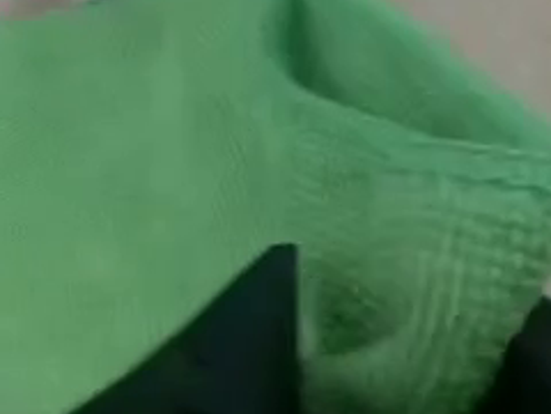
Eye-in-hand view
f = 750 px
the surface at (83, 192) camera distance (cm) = 19.6
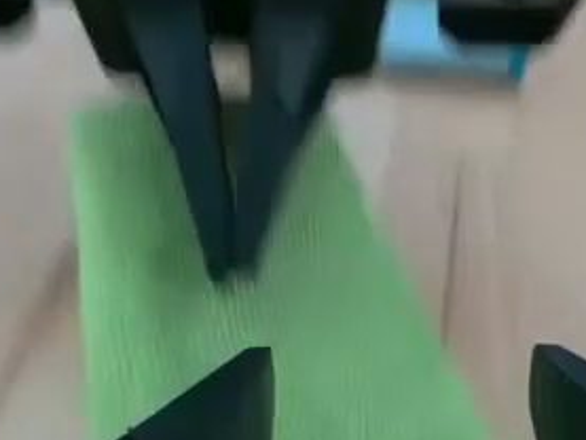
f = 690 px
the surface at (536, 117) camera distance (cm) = 27.4
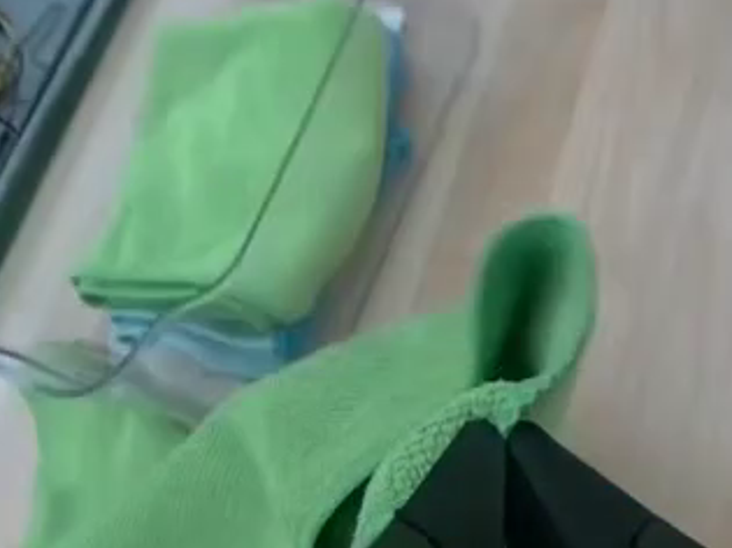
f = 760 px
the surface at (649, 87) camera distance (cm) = 30.5
